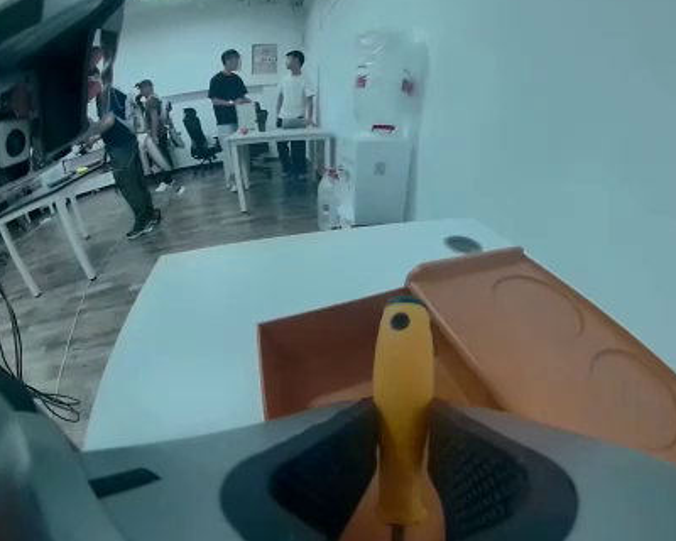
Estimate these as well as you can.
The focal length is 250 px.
What's the length of the vector from the yellow handle seen at <403, 379> to the spot seen at <311, 347>? (in cm) Round it. Return JSON.
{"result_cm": 12}
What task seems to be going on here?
Putting a screwdriver-like tool into or taking it out of a box
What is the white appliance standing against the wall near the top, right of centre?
It is a water dispenser with a large bottle on top.
From this vantage point, how far off is point <328, 362>? (in cm) Round it. Return JSON.
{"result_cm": 22}
For this image, determine the depth of the spot seen at <311, 347>. (in cm) Round it. Return JSON.
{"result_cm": 21}
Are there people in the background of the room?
Yes, there are.
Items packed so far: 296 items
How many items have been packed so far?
296 items
Distance of the yellow handle seen at <403, 379> from the lens? (in cm) Round it. Return JSON.
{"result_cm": 10}
